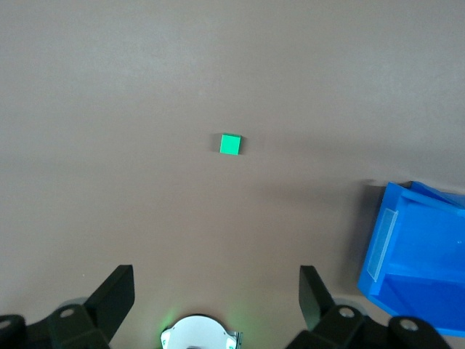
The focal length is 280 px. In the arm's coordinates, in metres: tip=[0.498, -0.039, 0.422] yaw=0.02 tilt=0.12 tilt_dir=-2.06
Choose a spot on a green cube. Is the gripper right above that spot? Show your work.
Green cube: at (230, 145)
Going straight down, the gripper lands at: (241, 168)
Gap right in the image ≈ -0.019 m
Gap up in the image ≈ 0.050 m
Image right, in the arm's axes = (cos(yaw), sin(yaw)) = (cos(0.02), sin(0.02)) = (1.000, 0.020)
Image up, in the arm's axes = (-sin(yaw), cos(yaw)) = (-0.020, 1.000)
Move = gap right × image right + gap up × image up = -0.019 × (1.000, 0.020) + 0.050 × (-0.020, 1.000) = (-0.020, 0.050) m
Goal = tip + move = (0.498, -0.039) + (-0.020, 0.050) = (0.478, 0.011) m
Distance to move = √((-0.020)² + 0.050²) = 0.054 m
Lined up (within 0.02 m)? 0.054 ≥ 0.02, so no
